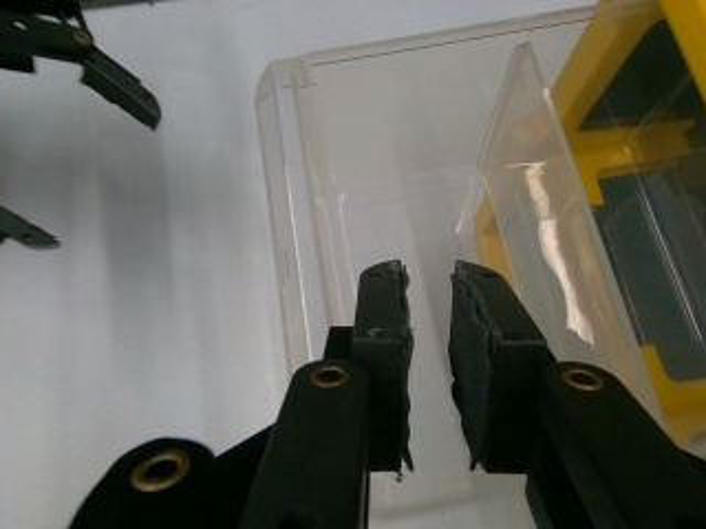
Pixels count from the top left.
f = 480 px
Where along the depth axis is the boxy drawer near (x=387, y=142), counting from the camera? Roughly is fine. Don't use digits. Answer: one hundred seventy-one millimetres
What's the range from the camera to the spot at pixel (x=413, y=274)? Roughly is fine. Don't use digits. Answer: three hundred twenty-three millimetres
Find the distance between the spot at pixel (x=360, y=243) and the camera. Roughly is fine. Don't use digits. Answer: three hundred thirty-one millimetres
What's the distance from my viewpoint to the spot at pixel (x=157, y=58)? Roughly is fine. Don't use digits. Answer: three hundred eighty-six millimetres
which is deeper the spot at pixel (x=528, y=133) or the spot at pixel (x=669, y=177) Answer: the spot at pixel (x=669, y=177)
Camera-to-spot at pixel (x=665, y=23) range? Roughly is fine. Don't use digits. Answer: one hundred thirty-seven millimetres
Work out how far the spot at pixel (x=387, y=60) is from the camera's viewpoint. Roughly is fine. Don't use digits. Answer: one hundred thirty-four millimetres
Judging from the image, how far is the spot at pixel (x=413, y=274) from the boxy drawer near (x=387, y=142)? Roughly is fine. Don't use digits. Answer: one hundred sixty-two millimetres
